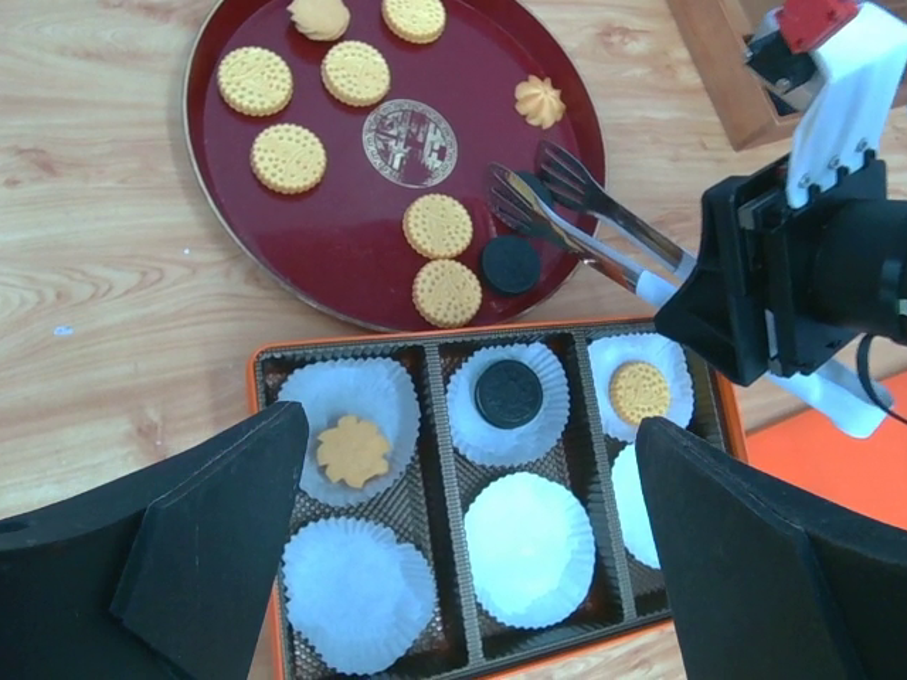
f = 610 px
**Question:** Give the sideways direction in the photo in which the tan cookie @ (445, 293) must be moved to align with the gripper.
**Answer:** right

**Question:** If the gripper wants to line up with the golden cookie @ (254, 71), which way should it move laterally?
**Answer:** left

**Question:** Gripper fingertips to the dark red plate @ (413, 148), straight line: at most 56 cm?
**Answer:** Yep

**Question:** Compared to the black cookie @ (508, 390), is the dark red plate @ (413, 148) down or up on screen?
**Answer:** up

